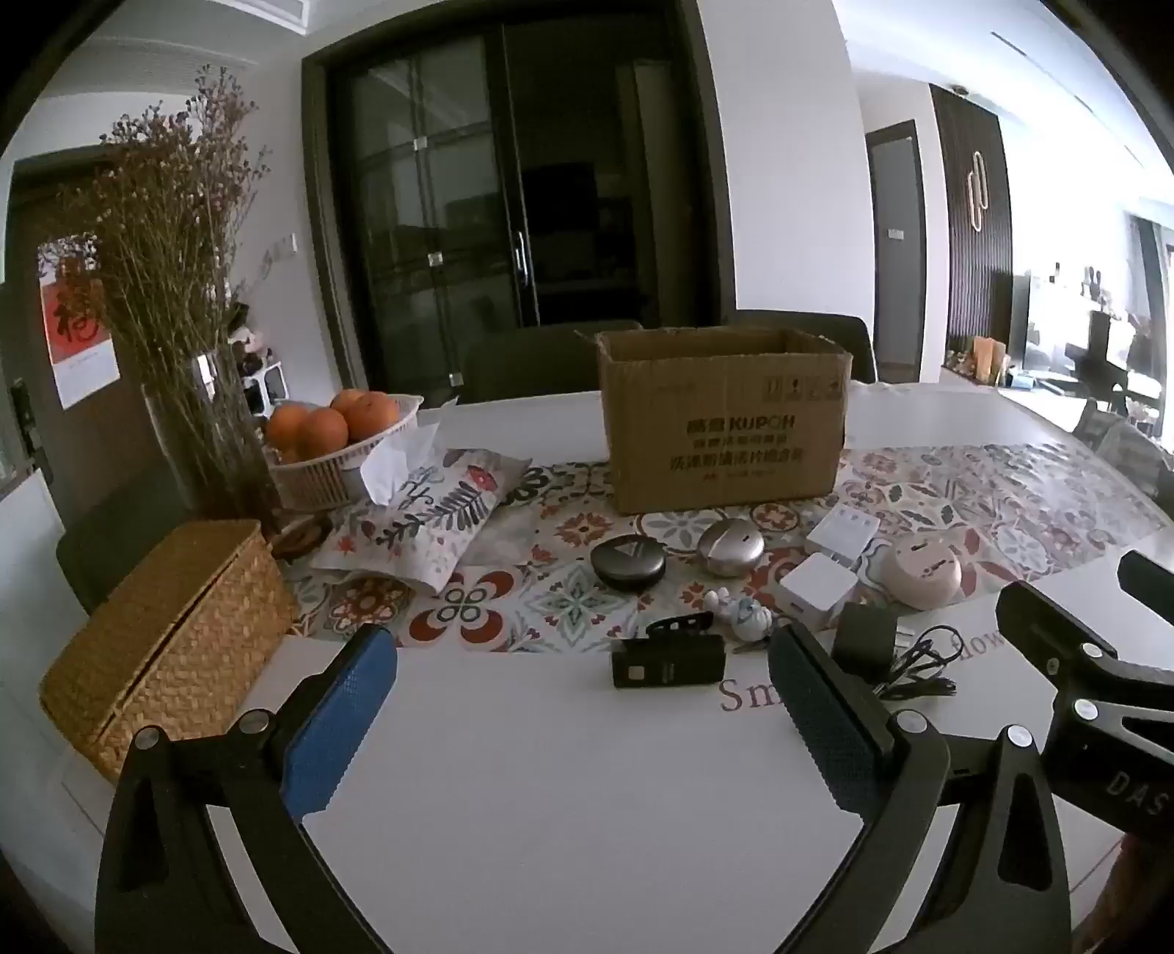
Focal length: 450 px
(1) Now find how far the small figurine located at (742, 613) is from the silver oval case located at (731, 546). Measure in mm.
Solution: 70mm.
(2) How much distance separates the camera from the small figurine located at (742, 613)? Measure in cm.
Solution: 27.9cm.
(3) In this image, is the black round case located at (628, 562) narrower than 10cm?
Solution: Yes.
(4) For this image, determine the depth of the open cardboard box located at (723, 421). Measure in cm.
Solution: 37.5cm.
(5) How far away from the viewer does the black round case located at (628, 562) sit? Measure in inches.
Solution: 13.3in.
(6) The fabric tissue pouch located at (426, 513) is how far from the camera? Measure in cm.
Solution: 36.9cm.
